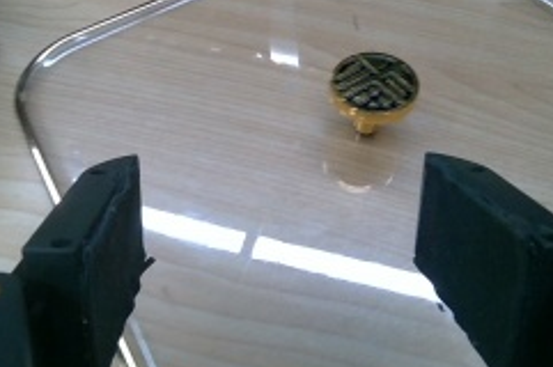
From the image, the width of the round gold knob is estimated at three centimetres.
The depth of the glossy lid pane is sixteen centimetres.
